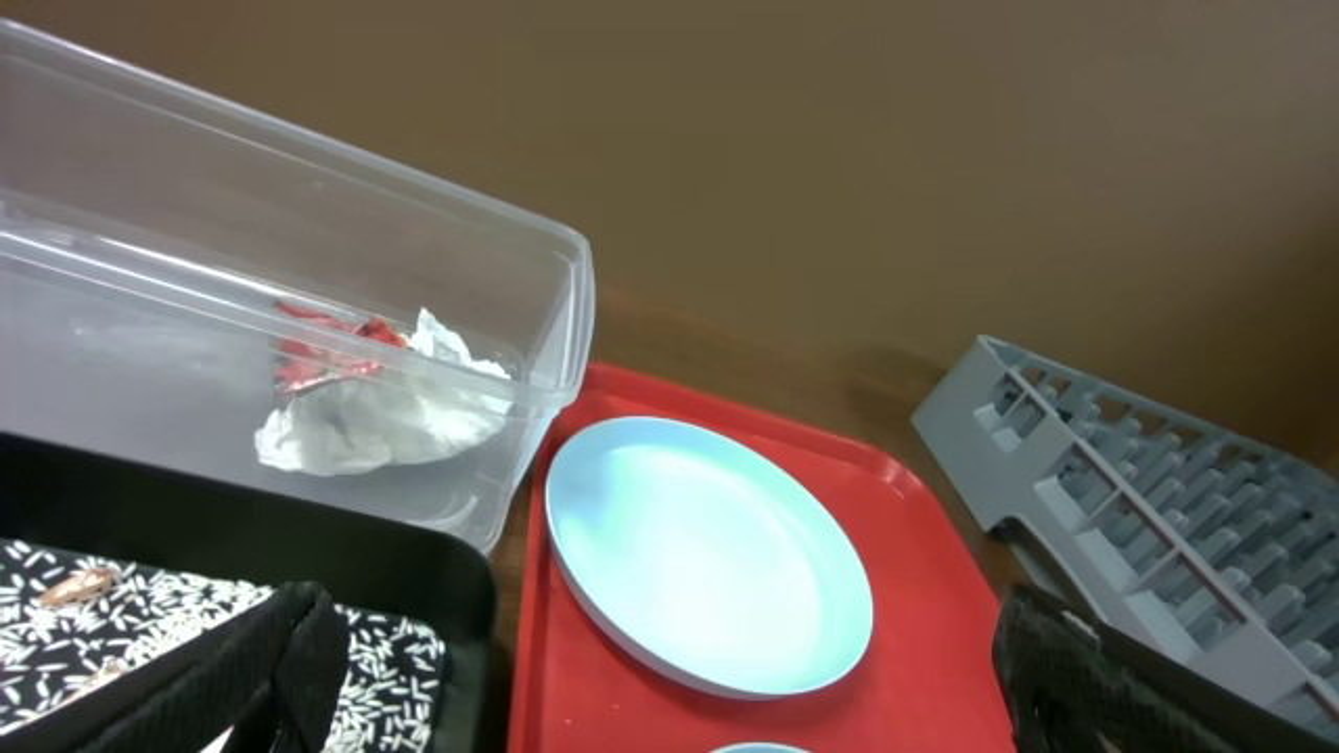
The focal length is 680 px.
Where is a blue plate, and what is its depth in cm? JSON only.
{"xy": [708, 563], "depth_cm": 36.3}
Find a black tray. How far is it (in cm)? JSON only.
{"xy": [99, 505], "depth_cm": 23.5}
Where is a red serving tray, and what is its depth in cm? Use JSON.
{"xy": [917, 701], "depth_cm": 34.2}
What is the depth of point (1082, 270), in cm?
66.8
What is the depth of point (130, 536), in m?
0.241
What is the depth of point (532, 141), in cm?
55.1
